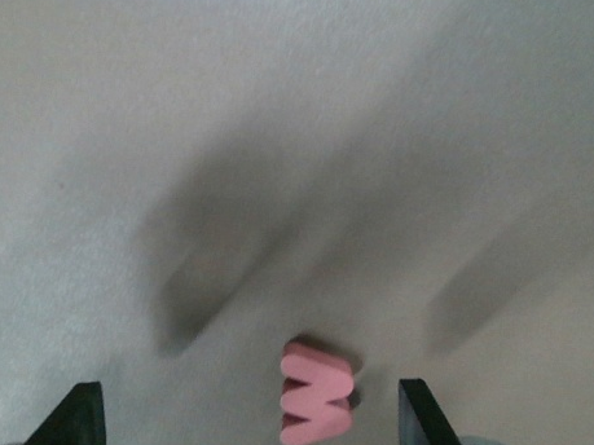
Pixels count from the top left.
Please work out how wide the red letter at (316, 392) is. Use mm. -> 23mm, roughly.
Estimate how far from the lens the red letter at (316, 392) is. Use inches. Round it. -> Its depth is about 6in.
